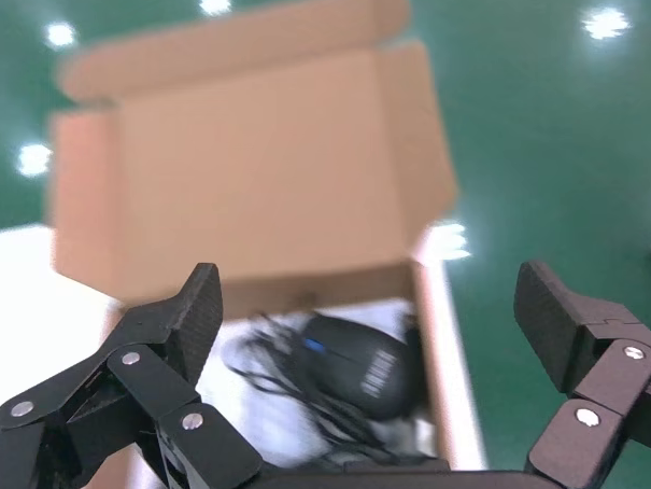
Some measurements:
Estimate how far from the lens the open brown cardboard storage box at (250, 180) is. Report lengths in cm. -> 37.8cm
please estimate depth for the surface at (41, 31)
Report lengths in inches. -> 65.6in
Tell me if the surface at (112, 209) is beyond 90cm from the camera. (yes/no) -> no
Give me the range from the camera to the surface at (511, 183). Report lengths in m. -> 1.108m
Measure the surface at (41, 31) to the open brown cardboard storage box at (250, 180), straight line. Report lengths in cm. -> 173.1cm
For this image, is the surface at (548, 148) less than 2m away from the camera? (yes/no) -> yes
